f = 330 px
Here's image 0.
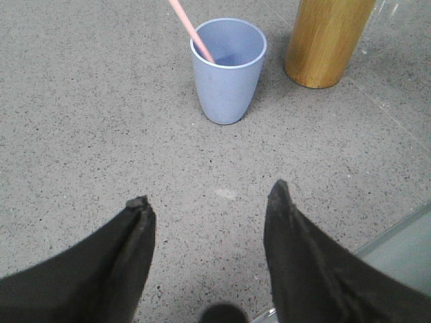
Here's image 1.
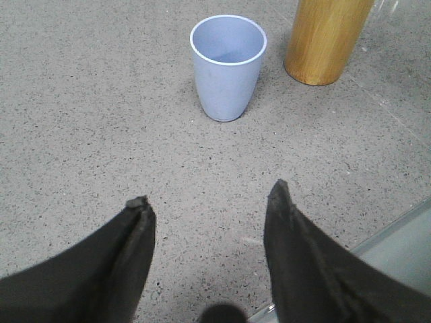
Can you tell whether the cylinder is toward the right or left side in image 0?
right
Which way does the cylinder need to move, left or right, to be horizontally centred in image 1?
left
